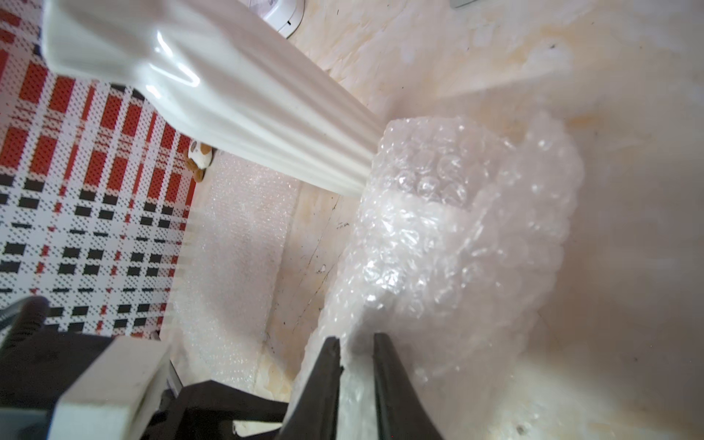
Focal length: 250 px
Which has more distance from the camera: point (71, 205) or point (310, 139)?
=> Point (71, 205)
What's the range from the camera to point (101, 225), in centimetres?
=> Roughly 52.8 cm
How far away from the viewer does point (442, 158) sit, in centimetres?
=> Roughly 9.4 cm
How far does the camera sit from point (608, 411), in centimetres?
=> Roughly 10.6 cm
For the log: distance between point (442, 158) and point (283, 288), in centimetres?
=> Roughly 23.3 cm
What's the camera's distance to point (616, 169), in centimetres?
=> Roughly 12.0 cm
